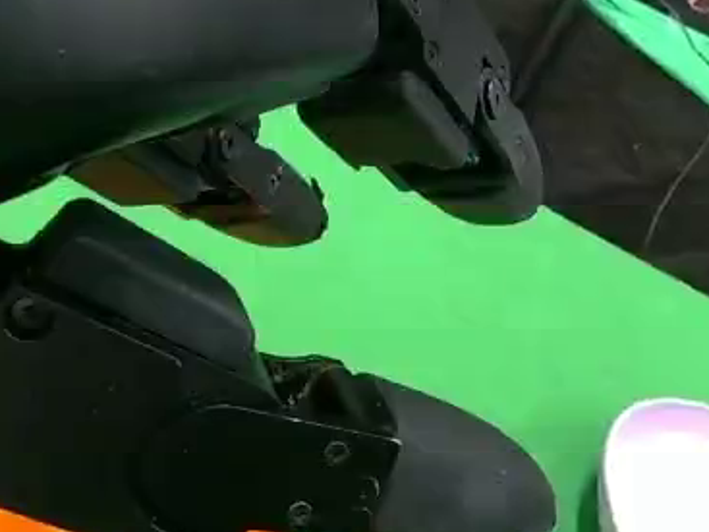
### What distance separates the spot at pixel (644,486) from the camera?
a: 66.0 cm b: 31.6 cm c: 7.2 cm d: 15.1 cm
b

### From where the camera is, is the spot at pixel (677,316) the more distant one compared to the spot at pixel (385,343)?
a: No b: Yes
b

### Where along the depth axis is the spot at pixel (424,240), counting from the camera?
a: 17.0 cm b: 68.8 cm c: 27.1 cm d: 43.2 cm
d

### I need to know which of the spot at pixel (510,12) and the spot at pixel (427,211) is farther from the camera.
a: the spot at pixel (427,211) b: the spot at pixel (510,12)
b

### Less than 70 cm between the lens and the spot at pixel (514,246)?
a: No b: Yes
b

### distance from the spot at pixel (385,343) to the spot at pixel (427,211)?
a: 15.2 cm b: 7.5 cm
a

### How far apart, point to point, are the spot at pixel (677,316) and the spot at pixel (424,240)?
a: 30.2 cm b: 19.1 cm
b

